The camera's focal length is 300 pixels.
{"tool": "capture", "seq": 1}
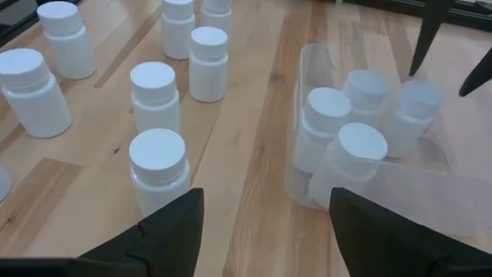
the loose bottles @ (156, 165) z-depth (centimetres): 18
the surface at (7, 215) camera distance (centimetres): 22
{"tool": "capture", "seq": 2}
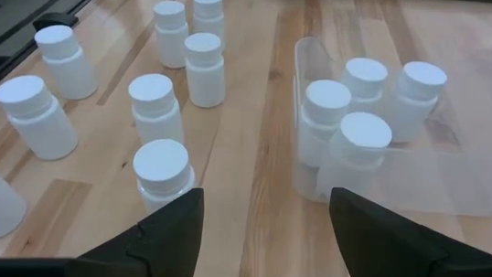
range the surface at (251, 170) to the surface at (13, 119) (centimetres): 20
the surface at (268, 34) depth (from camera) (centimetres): 45
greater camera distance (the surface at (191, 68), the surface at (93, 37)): surface at (93, 37)
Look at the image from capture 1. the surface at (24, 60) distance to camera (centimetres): 23
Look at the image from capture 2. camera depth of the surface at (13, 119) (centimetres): 24
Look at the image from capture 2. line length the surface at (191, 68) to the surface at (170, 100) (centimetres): 6
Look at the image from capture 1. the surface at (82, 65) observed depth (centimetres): 32
